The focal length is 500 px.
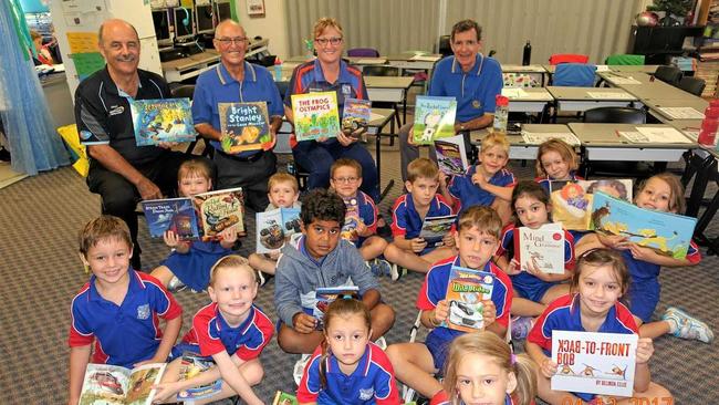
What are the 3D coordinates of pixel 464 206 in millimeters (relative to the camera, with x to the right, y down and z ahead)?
(815, 30, 3863)

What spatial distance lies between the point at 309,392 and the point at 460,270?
0.85 metres

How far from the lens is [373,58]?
7.67m

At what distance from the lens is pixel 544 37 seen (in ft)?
28.3

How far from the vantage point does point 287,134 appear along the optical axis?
5938 mm

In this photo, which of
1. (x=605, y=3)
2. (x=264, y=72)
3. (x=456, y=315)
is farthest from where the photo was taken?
(x=605, y=3)

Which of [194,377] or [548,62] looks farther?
[548,62]

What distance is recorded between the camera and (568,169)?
3.46m

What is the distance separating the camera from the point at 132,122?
149 inches

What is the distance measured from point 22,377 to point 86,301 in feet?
3.19

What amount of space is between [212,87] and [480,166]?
2.23 metres

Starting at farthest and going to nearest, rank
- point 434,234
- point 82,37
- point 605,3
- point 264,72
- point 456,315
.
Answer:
point 605,3
point 82,37
point 264,72
point 434,234
point 456,315

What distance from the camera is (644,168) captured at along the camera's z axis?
429cm

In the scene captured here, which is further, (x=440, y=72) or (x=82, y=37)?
(x=82, y=37)

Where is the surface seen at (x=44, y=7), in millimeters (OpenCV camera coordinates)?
(-4637, -2877, 7301)

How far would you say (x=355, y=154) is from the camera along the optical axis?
421 centimetres

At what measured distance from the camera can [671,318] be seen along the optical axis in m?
2.98

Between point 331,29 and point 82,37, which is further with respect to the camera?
point 82,37

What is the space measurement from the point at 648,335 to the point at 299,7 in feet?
26.5

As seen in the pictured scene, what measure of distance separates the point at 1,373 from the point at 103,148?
63.8 inches

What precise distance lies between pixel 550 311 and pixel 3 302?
3603 mm

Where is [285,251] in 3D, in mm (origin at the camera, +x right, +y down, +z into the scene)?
(-397, 266, 2676)

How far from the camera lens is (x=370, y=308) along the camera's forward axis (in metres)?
2.66
